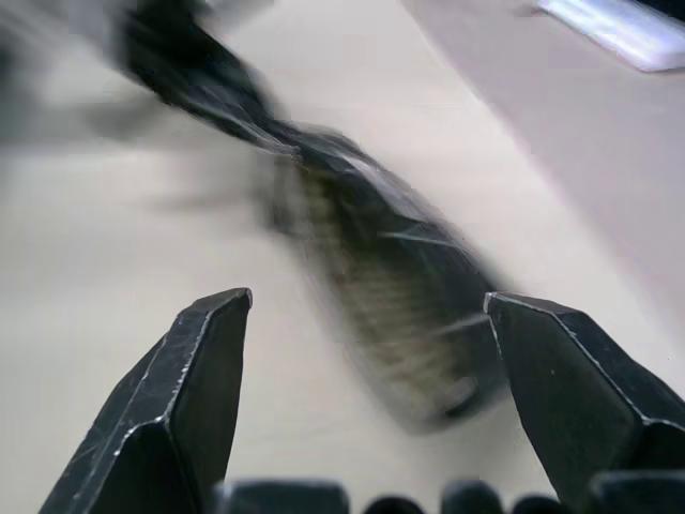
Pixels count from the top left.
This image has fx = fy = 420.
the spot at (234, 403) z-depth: 83 mm
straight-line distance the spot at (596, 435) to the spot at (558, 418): 9 mm
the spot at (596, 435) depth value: 64 mm
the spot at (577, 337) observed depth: 71 mm
